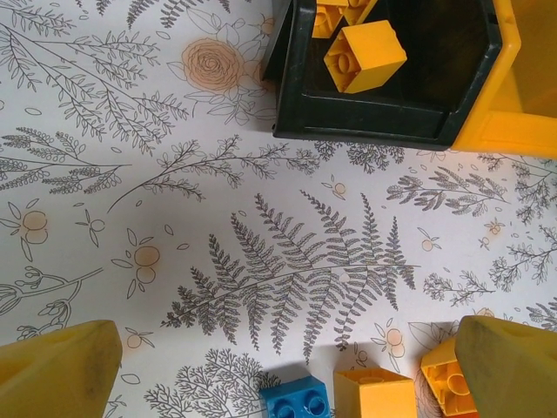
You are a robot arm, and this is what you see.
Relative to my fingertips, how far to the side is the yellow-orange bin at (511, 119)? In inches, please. 5.8 inches to the right
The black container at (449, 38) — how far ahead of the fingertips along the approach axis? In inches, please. approx. 6.4 inches
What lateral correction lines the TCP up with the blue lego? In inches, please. 0.3 inches to the right
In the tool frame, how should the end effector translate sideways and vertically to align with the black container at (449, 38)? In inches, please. 4.0 inches to the right; 3.0 inches up
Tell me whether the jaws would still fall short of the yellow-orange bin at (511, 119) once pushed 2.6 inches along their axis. yes
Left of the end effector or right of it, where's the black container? right
